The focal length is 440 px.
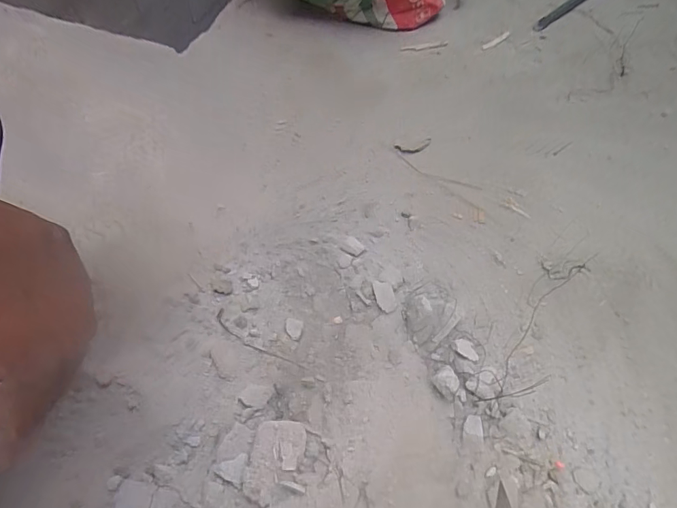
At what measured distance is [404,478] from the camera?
1.441 feet

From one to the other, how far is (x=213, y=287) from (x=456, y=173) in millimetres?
411

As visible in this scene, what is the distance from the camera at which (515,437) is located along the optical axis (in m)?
0.486

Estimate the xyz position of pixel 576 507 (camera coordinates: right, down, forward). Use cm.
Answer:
(24.6, 26.1, 45.2)

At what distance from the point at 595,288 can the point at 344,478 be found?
418 mm

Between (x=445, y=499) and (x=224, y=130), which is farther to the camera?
(x=224, y=130)

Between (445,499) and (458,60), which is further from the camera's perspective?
(458,60)

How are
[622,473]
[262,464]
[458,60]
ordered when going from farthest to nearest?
[458,60] > [622,473] > [262,464]

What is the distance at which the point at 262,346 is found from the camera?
550 millimetres

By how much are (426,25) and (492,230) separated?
53.6 centimetres

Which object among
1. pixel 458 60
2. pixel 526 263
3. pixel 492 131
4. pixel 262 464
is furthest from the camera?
pixel 458 60

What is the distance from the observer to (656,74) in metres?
0.826

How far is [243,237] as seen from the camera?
2.109 ft

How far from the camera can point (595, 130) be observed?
2.498ft

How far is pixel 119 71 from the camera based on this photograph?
92.2 centimetres

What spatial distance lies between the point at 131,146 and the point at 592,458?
2.660 ft

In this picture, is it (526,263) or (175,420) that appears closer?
(175,420)

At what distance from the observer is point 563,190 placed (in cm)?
69.3

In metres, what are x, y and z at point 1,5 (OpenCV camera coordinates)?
(-0.795, -0.587, 1.072)

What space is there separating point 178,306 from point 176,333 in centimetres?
4.0

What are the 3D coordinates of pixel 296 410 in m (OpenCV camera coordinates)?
(-0.046, 0.170, 0.484)

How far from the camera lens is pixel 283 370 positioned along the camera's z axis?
52.6 centimetres

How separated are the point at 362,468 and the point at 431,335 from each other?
0.170 meters
